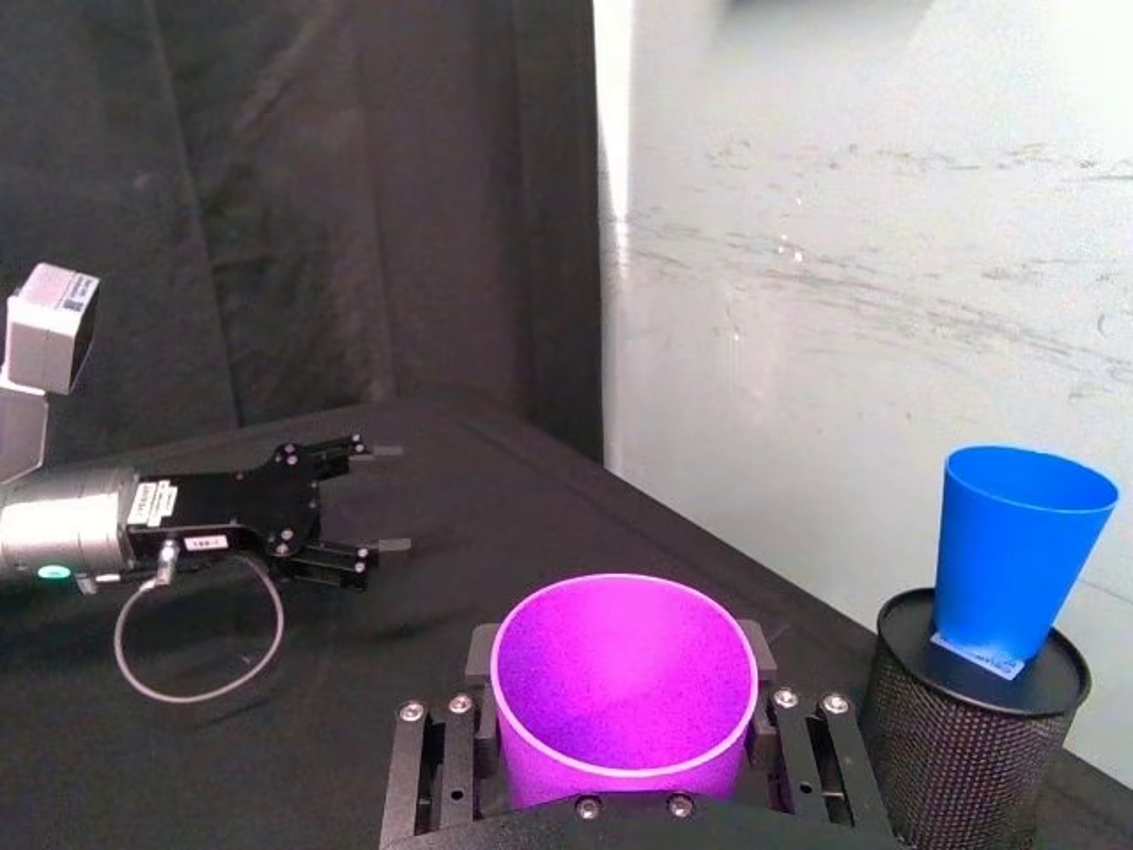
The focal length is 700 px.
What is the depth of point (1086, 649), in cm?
60.5
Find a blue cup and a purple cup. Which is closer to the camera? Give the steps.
Blue cup: at (1024, 514), depth ≈ 27.3 cm
Purple cup: at (624, 673), depth ≈ 16.5 cm
Compare the depths: 16.5 < 27.3
Answer: purple cup
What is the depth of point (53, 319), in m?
0.283
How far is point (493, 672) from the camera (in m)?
0.141
